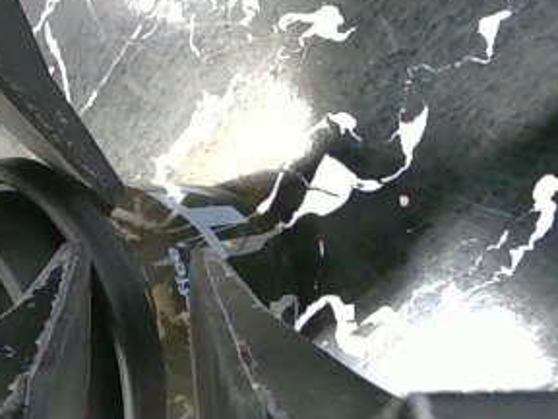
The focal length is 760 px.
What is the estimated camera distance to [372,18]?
220mm

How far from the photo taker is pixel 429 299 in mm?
220

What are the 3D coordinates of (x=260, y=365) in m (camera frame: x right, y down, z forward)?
(-0.002, 0.018, 0.089)

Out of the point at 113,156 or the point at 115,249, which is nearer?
the point at 115,249

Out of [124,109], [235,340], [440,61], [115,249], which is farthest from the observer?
[124,109]

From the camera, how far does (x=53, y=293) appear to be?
0.112m

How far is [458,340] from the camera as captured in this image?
21.7 centimetres

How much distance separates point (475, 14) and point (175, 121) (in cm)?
10.2

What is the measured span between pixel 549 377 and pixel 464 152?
0.199 ft

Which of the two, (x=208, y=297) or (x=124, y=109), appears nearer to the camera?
(x=208, y=297)

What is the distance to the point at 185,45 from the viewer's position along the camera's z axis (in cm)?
25.2

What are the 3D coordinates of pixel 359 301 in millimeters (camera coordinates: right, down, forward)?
(23, 27, 231)

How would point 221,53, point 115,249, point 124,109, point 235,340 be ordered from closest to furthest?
point 235,340 < point 115,249 < point 221,53 < point 124,109

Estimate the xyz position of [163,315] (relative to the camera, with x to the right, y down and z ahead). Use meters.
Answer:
(-0.026, 0.023, 0.169)

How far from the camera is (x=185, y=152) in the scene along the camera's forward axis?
10.09 inches

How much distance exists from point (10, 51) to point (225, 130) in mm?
122

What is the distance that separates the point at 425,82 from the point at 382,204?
36 mm

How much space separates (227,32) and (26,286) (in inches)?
4.98

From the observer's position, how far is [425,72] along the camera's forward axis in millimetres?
214

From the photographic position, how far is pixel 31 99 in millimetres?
138

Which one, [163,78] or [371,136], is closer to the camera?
[371,136]

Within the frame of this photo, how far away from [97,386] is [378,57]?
124 mm

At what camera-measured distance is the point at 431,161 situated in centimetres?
21.6
